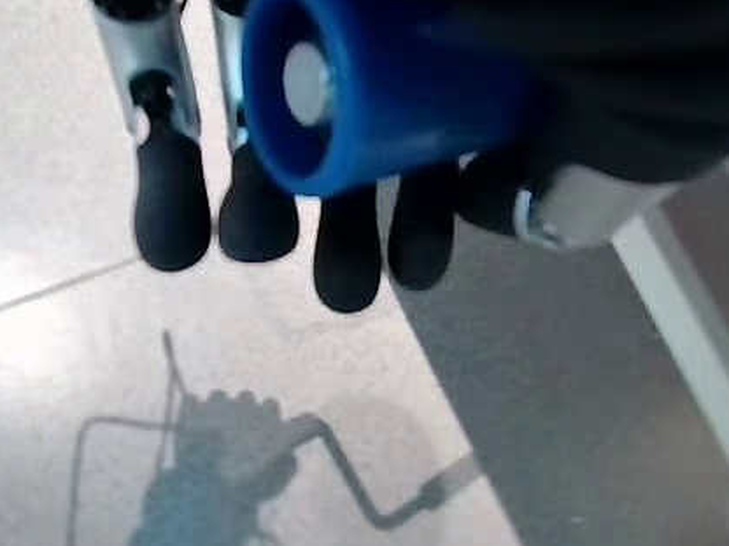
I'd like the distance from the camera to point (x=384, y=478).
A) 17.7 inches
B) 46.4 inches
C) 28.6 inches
A

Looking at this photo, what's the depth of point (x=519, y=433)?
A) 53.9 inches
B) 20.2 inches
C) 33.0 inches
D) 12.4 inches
B

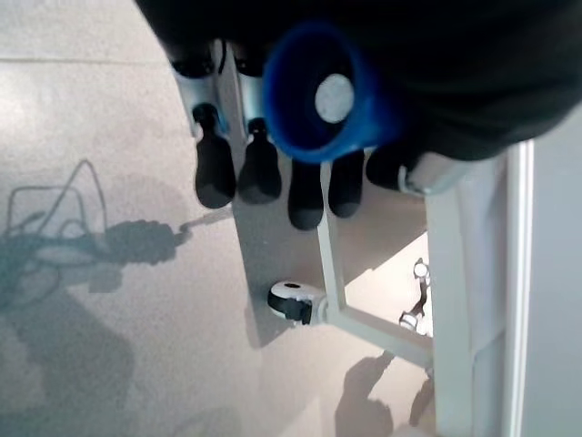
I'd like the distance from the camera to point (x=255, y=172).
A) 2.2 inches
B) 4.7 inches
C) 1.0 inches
B

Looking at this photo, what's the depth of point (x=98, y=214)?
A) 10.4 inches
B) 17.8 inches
B

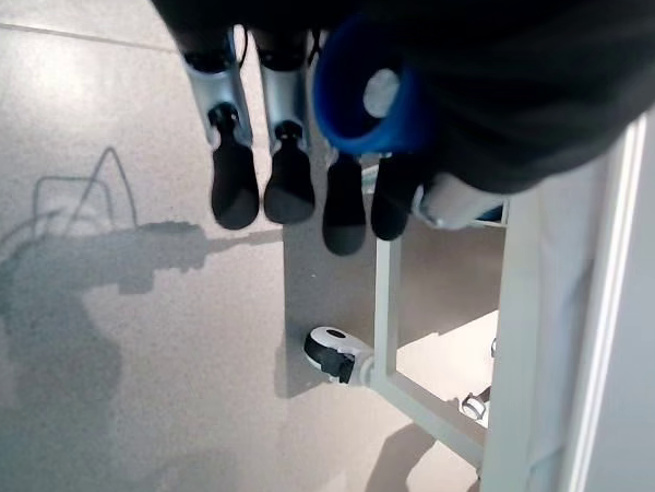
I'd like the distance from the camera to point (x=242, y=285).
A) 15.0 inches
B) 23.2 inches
B

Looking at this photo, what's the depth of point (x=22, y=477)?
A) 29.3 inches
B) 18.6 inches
B

